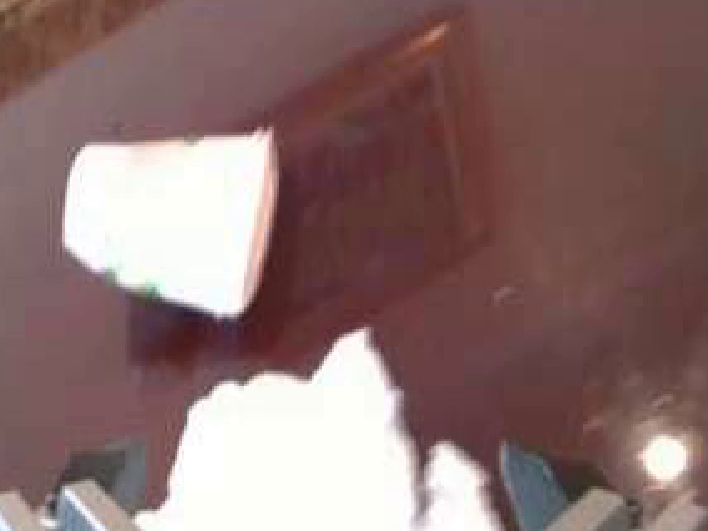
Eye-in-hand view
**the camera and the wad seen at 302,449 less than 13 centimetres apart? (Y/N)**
N

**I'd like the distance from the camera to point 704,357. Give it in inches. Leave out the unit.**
10.8

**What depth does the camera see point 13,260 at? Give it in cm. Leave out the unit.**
42.2

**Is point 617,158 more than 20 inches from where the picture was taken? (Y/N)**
N

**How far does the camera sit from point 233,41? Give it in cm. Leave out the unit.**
51.2

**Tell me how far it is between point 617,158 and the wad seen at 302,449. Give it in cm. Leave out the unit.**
15.9

